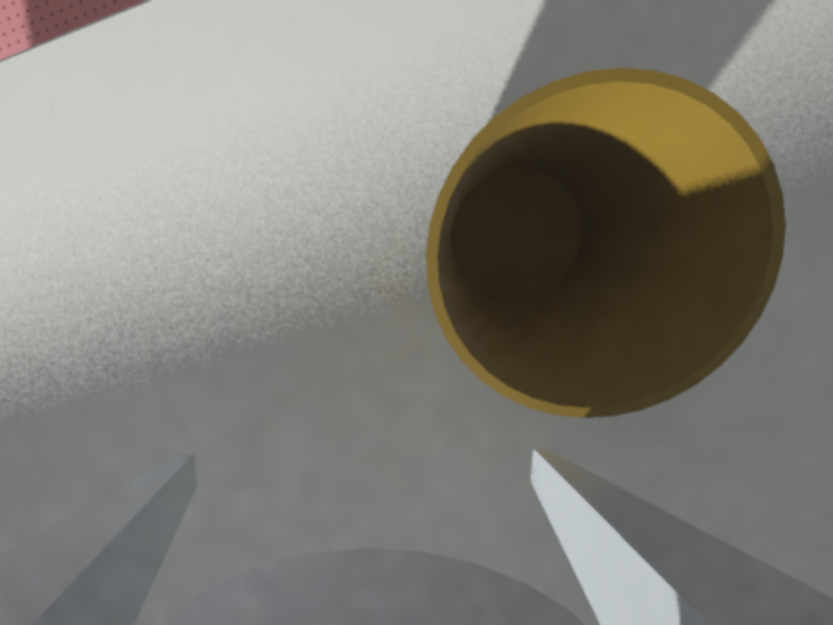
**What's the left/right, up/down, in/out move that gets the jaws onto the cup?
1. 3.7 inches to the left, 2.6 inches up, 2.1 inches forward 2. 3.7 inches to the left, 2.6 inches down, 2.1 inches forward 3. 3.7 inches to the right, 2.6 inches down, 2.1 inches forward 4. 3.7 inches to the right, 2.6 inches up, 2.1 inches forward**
4.

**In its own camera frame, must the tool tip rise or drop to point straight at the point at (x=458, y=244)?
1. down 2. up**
2.

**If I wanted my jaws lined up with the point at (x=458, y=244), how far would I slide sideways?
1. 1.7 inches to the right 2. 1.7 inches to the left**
1.

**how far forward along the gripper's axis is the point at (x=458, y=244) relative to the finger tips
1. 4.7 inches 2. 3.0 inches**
2.

